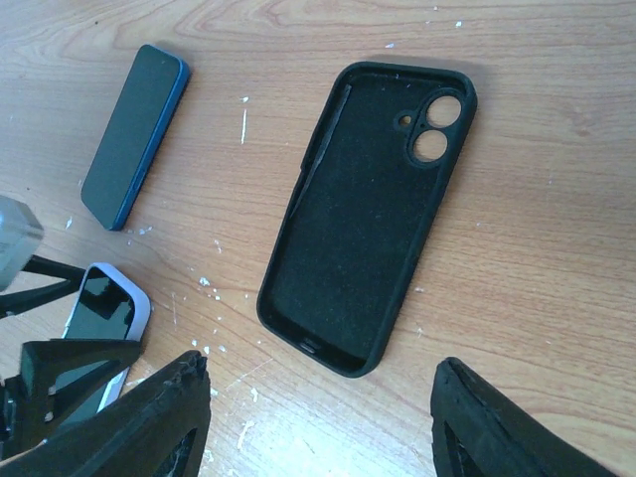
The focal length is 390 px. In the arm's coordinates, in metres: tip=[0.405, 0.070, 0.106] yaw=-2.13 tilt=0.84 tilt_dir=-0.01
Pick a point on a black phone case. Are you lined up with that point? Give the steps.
Black phone case: pixel (365, 201)
Going straight down, the gripper lands at: (431, 345)
Offset right in the picture ≈ -0.027 m
Offset up in the picture ≈ 0.071 m
Picture right, in the arm's axes = (cos(yaw), sin(yaw)) = (cos(-2.13), sin(-2.13)) = (-0.531, -0.848)
Picture up, in the arm's axes = (-sin(yaw), cos(yaw)) = (0.848, -0.531)
Move = offset right * picture right + offset up * picture up = -0.027 * (-0.531, -0.848) + 0.071 * (0.848, -0.531) = (0.075, -0.015) m
Goal = tip + move = (0.405, 0.070) + (0.075, -0.015) = (0.480, 0.055) m
Length of the move = sqrt(0.075^2 + (-0.015)^2) = 0.076 m
Lined up (within 0.02 m)? 0.076 >= 0.02, so no
